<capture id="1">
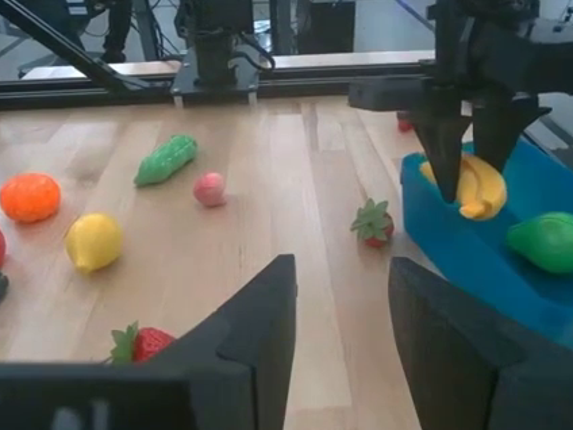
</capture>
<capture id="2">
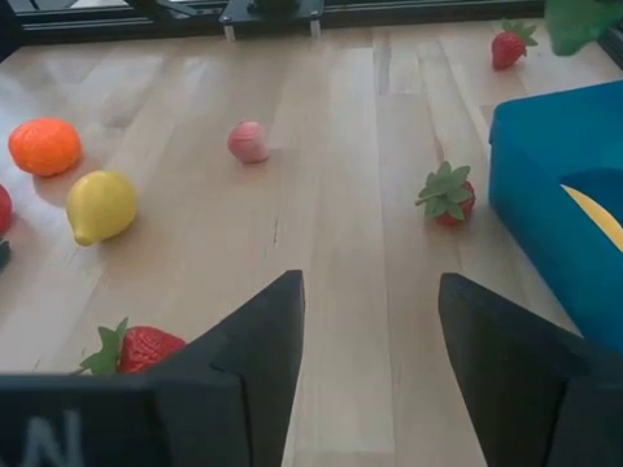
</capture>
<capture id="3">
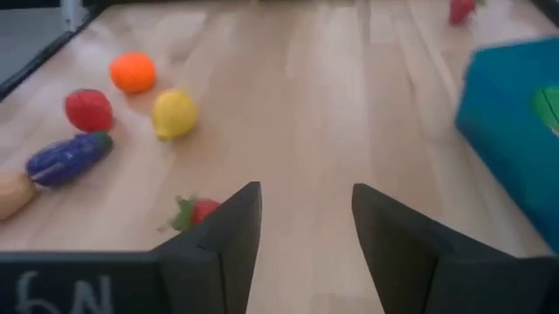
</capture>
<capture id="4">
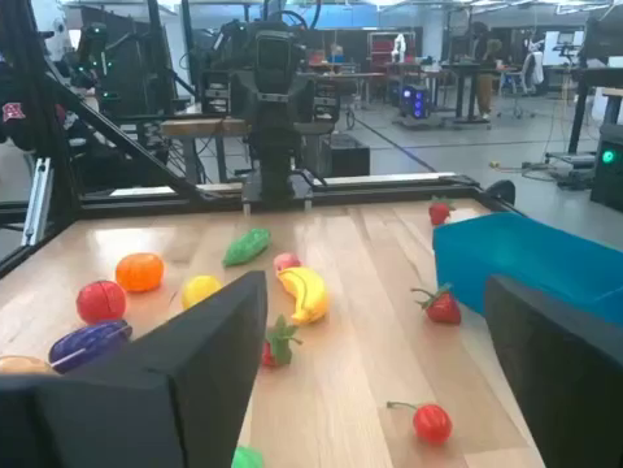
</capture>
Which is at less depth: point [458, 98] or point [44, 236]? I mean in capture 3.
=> point [44, 236]
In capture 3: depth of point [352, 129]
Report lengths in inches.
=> 11.1
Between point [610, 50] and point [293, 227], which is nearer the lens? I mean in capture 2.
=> point [293, 227]
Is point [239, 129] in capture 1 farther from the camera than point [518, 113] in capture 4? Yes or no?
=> No
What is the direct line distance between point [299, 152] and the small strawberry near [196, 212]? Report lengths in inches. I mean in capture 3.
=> 4.3
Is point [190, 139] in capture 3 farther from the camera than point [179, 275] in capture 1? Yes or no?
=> No
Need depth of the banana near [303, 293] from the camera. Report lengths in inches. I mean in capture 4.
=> 17.1
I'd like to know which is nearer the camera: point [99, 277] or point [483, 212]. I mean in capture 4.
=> point [99, 277]
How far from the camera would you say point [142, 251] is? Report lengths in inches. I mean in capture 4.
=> 24.3
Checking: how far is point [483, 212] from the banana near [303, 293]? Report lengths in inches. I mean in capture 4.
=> 16.3
